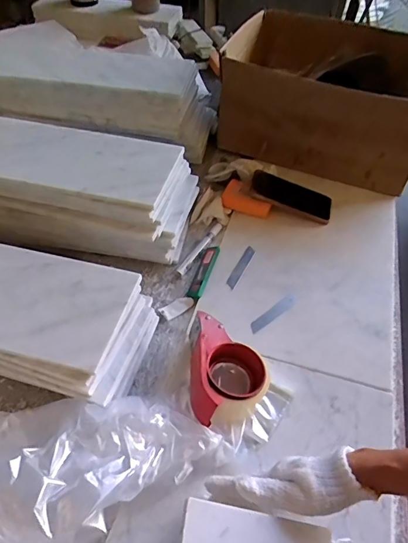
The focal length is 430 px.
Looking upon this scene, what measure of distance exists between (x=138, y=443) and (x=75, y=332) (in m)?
0.149

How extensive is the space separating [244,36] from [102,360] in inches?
32.00

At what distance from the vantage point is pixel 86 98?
0.889m

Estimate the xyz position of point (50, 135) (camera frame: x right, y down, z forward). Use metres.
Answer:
(-0.256, -0.227, 0.709)

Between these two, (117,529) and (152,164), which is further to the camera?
(152,164)

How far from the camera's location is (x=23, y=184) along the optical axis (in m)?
0.637

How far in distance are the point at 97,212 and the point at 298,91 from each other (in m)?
0.426

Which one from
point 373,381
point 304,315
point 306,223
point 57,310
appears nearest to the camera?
point 57,310

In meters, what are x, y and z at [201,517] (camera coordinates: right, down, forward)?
(-0.002, 0.225, 0.389)

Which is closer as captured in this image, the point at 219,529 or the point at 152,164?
the point at 219,529

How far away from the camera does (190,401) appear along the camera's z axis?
0.561 meters

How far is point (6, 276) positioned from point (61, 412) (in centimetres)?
19.2

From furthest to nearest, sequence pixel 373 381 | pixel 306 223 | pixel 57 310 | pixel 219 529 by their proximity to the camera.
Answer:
pixel 306 223 → pixel 373 381 → pixel 57 310 → pixel 219 529

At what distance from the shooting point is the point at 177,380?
1.970ft

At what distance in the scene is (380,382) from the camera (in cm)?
60.1

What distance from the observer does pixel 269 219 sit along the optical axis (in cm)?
82.0

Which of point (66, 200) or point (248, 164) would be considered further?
point (248, 164)

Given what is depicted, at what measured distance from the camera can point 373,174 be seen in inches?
32.71

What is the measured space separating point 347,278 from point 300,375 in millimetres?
209

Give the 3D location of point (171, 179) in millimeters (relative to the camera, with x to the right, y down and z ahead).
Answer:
(-50, -142, 653)

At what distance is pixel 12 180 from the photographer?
638 millimetres

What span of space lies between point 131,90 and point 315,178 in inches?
16.45

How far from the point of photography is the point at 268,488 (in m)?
0.421
